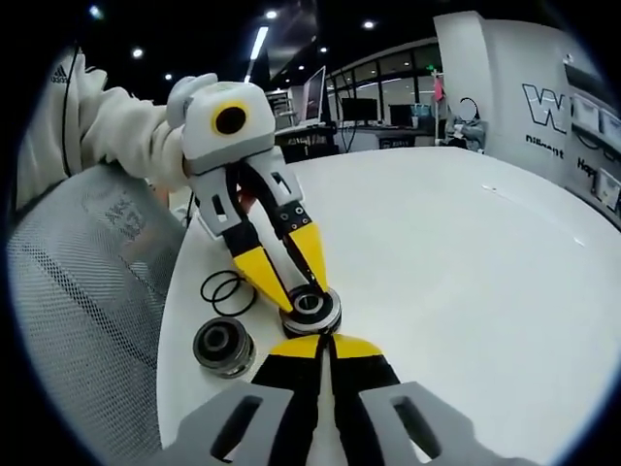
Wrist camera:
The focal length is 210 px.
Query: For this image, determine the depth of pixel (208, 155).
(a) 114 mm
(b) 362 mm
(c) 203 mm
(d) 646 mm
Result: (a)
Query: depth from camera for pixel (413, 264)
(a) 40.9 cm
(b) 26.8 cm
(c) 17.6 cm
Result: (c)
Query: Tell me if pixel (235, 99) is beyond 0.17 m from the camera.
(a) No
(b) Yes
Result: (a)
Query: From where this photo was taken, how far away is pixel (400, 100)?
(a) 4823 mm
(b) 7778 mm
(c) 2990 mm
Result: (c)
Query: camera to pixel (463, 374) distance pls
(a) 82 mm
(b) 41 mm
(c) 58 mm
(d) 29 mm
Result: (a)
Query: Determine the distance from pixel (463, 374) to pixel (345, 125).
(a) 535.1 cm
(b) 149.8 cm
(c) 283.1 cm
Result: (c)
